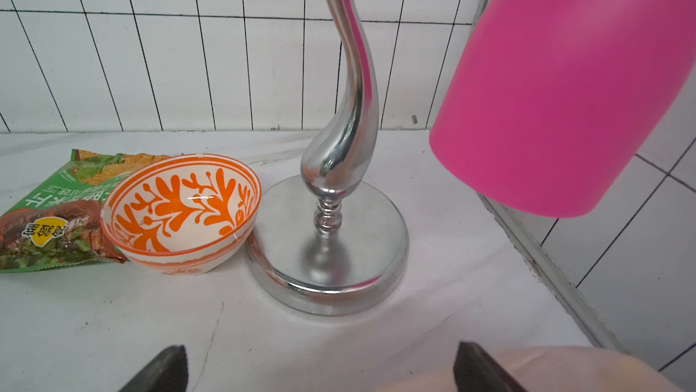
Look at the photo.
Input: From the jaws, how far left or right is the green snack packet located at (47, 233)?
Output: Left by 21.7 cm
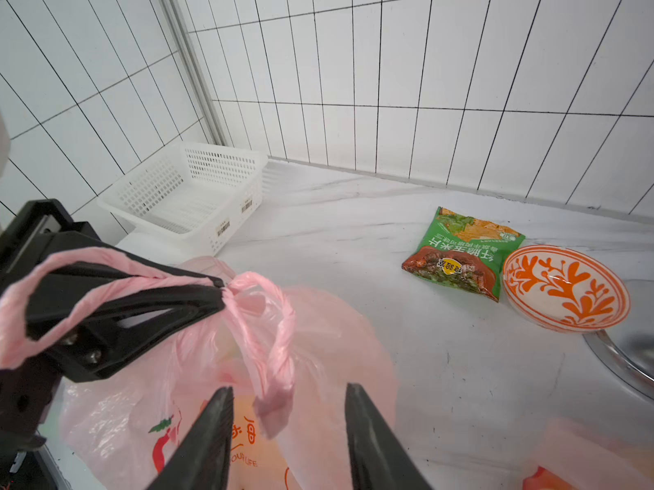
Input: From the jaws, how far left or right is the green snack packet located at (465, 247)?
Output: Right by 27.5 cm
